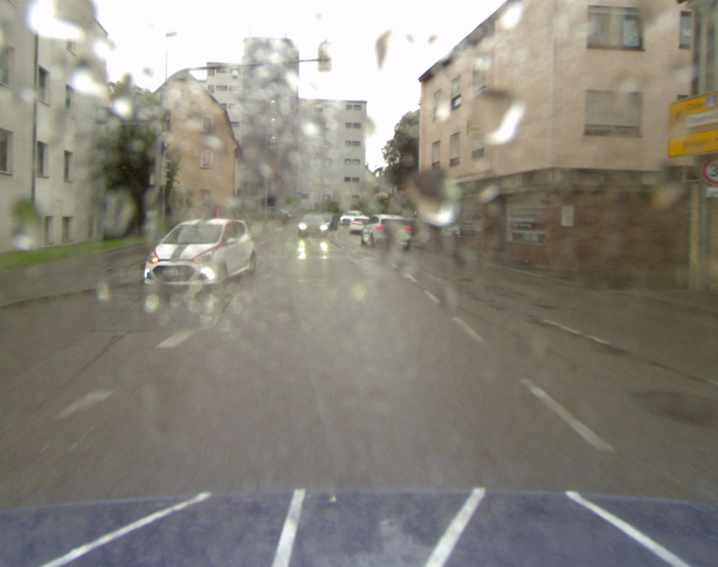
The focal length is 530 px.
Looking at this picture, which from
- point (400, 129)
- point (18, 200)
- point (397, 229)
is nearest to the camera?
point (18, 200)

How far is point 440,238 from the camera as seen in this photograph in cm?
2862

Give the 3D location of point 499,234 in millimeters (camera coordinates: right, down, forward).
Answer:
(5658, -2145, 22793)

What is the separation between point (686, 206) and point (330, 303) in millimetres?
14032

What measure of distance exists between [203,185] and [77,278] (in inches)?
1132

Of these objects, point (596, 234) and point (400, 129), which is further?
point (400, 129)

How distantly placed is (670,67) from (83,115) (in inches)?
934

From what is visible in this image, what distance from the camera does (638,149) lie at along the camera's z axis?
57.7 feet

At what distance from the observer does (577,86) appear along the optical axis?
16.9 m

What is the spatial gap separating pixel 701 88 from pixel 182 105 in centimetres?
3537

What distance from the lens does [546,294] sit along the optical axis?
12403mm

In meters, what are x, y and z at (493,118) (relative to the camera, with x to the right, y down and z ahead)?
(5.31, -6.74, 21.63)

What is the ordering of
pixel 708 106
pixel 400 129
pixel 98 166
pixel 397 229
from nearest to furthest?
pixel 708 106 < pixel 397 229 < pixel 98 166 < pixel 400 129

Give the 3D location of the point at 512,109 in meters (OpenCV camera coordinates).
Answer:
(5.49, -6.39, 19.52)

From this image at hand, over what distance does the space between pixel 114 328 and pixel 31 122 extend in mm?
14390

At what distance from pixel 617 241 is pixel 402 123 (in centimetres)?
3672

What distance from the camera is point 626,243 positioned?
712 inches

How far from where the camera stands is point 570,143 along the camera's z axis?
1711cm

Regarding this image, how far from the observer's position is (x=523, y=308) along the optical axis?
34.0 ft

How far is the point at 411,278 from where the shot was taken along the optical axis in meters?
13.9

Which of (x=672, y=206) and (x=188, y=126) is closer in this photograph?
(x=672, y=206)

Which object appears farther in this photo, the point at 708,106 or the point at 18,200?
the point at 18,200

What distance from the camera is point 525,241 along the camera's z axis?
2153 cm
